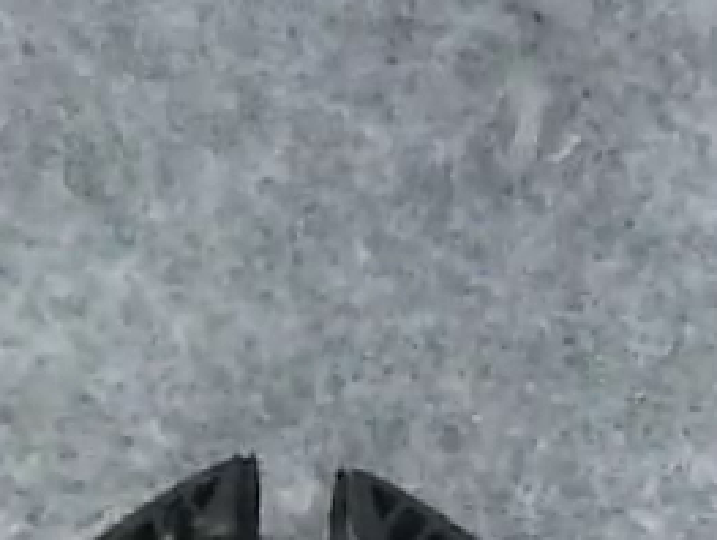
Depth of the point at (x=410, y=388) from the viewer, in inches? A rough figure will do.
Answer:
8 in.
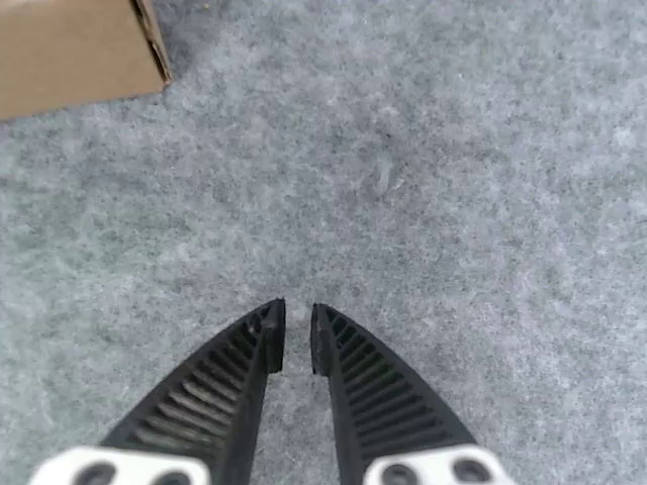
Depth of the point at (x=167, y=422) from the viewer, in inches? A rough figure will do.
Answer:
3 in.
